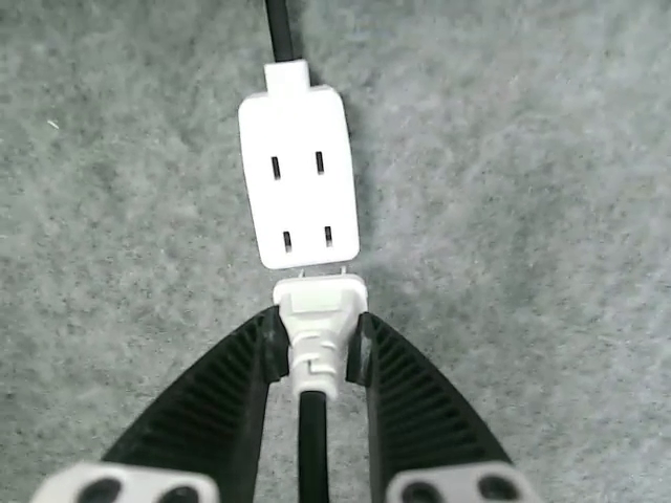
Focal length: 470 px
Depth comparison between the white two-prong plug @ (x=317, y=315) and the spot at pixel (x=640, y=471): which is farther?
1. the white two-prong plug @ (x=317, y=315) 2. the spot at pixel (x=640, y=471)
2

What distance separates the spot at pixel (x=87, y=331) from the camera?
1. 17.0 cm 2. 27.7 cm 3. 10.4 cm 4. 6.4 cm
1

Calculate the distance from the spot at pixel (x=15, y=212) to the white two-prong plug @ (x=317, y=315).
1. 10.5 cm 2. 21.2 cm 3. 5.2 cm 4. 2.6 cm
1

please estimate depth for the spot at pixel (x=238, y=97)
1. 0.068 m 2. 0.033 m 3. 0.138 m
3

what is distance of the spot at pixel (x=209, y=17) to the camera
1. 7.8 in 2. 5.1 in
2

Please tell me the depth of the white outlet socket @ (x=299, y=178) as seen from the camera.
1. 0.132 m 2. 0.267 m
1

